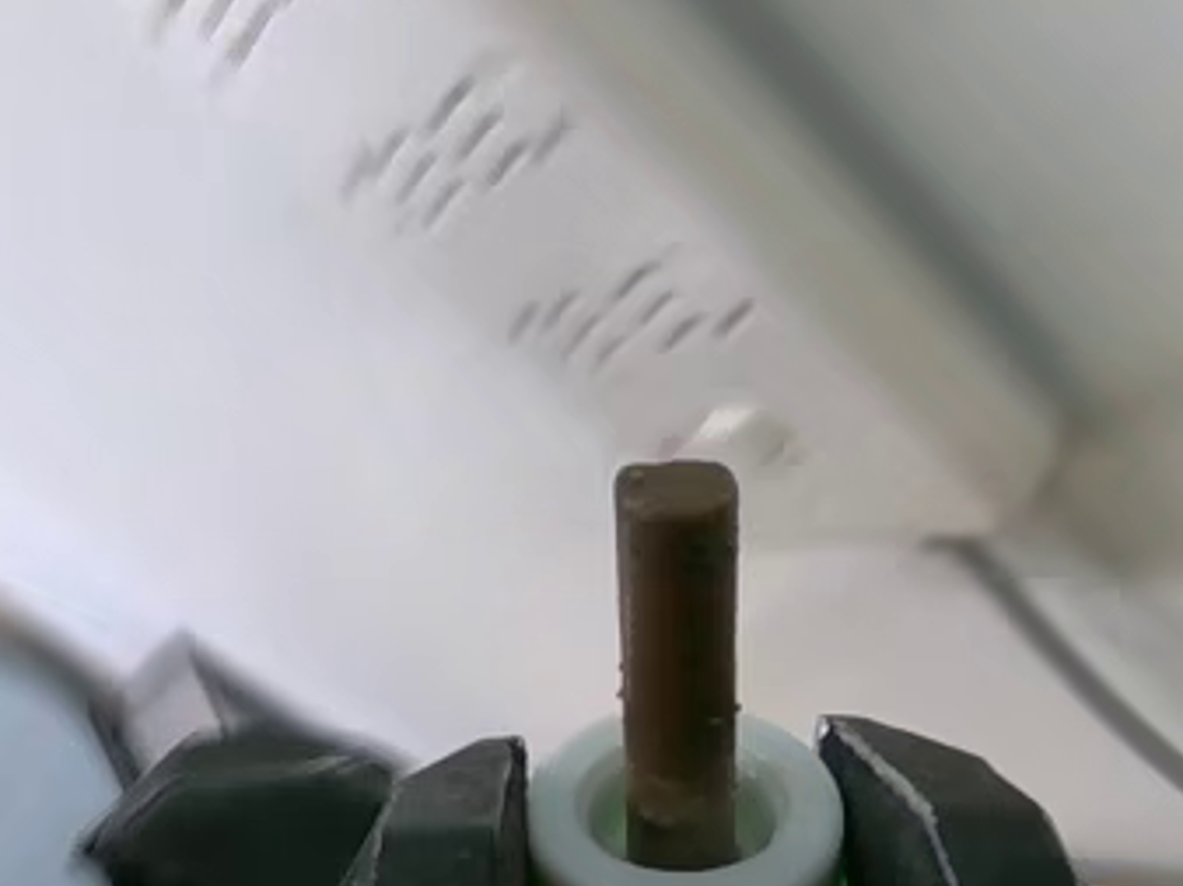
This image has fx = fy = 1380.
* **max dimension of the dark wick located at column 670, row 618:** 2.7 centimeters.
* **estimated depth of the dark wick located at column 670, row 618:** 8.2 centimeters.
